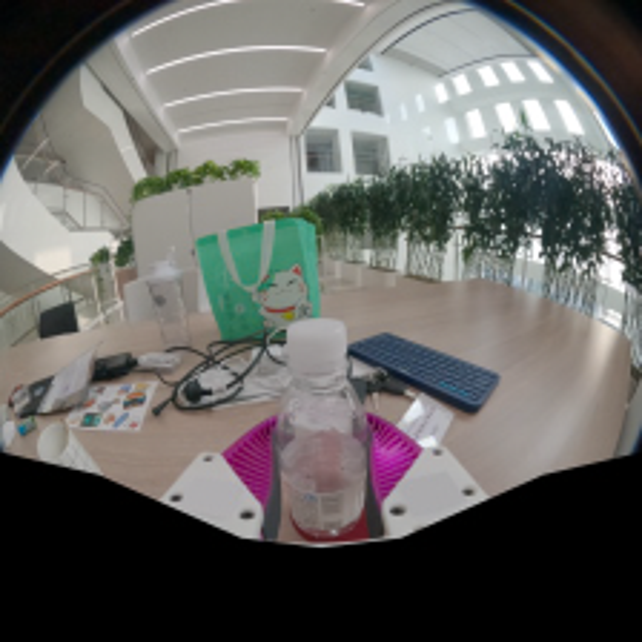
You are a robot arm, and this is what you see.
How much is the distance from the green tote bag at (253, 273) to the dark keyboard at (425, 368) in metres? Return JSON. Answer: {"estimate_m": 0.38}
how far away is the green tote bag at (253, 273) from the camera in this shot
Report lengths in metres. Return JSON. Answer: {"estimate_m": 0.51}
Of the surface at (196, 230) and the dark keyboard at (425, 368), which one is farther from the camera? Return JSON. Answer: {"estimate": "surface at (196, 230)"}
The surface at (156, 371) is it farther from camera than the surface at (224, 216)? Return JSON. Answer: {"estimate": false}
